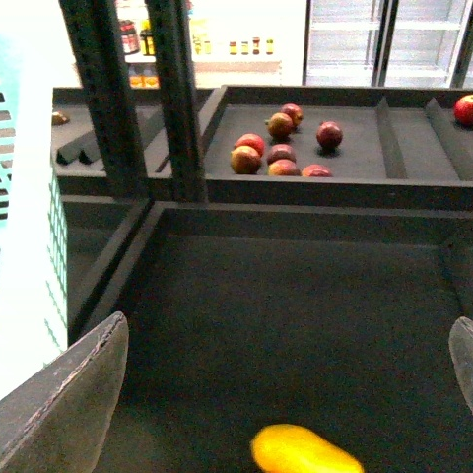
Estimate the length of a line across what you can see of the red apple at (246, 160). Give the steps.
Physical span ≈ 7.0 cm
Endpoints: (231, 160), (260, 160)
Span in pixels = 260 - 231 = 29 px
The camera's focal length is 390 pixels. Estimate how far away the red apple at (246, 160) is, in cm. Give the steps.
Depth = focal length * physical span / span in pixels = 390 * 7.0 / 29 = 94.1 cm
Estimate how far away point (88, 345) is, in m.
0.083
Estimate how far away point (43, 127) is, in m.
0.238
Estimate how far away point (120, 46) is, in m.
0.644
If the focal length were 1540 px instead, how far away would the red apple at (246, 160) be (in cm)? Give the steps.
Depth = focal length * physical span / span in pixels = 1540 * 7.0 / 29 = 371.7 cm
